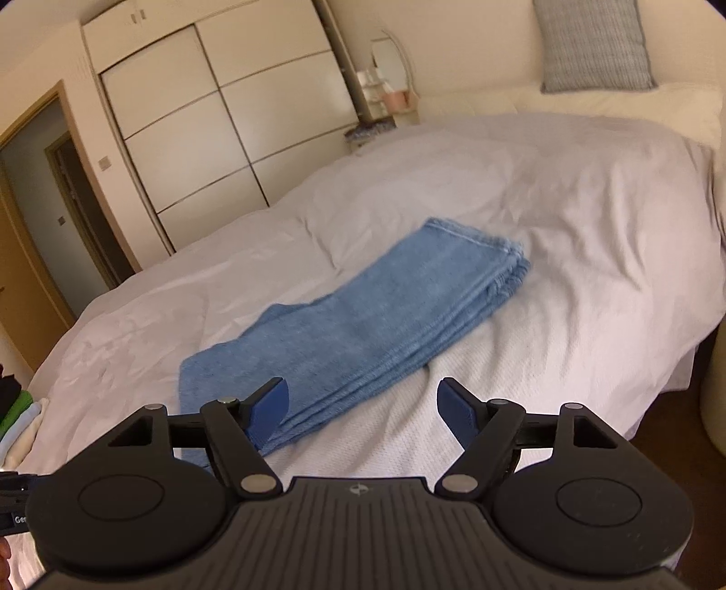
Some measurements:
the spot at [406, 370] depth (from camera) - 32.5 cm
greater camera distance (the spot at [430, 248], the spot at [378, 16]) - The spot at [378, 16]
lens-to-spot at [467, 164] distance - 71.8 cm
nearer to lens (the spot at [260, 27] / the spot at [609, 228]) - The spot at [609, 228]
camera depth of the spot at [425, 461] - 25.5 cm
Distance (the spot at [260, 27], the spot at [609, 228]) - 248.7 cm
